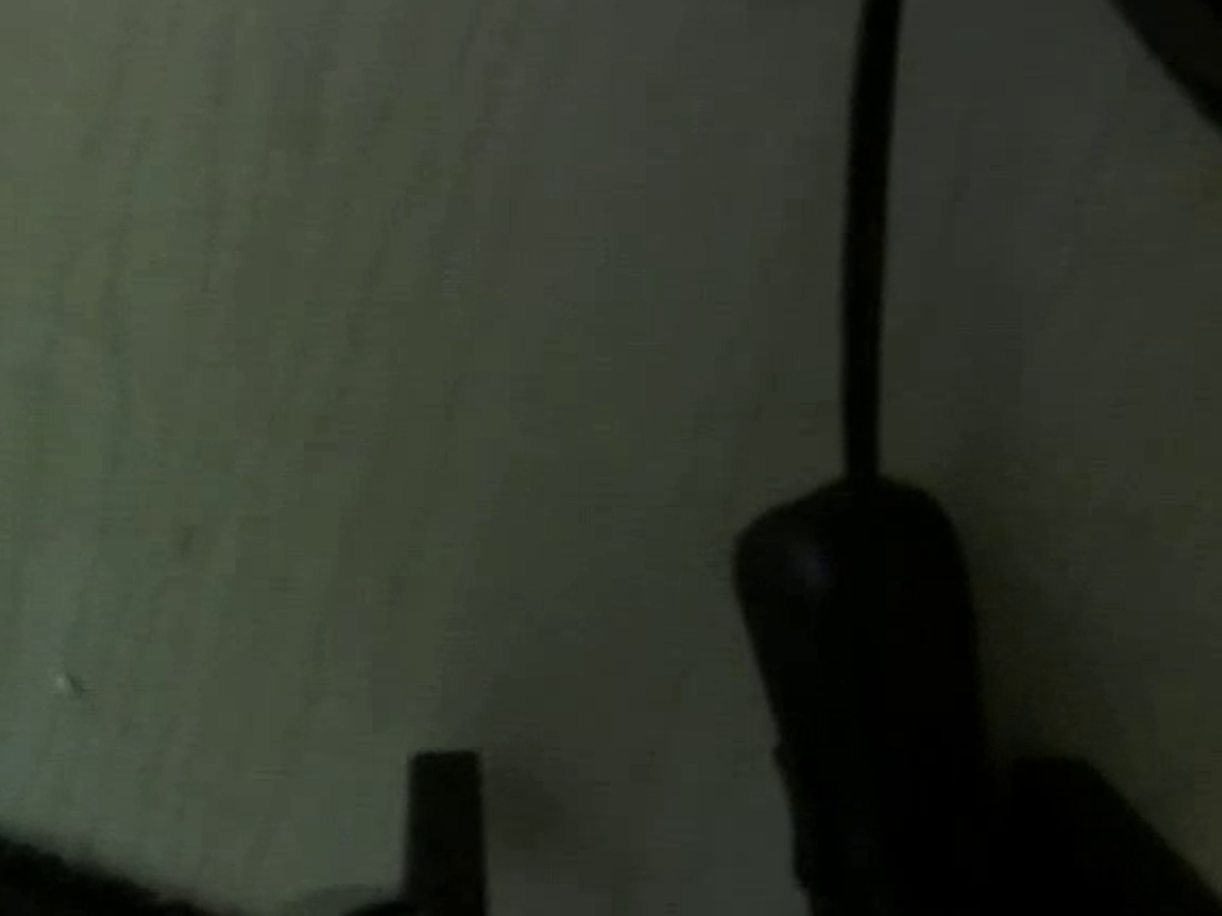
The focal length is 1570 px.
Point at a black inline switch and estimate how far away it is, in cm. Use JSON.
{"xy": [850, 578], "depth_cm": 14.6}
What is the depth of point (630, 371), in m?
0.152
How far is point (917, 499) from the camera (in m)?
0.151
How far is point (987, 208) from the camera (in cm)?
14.5
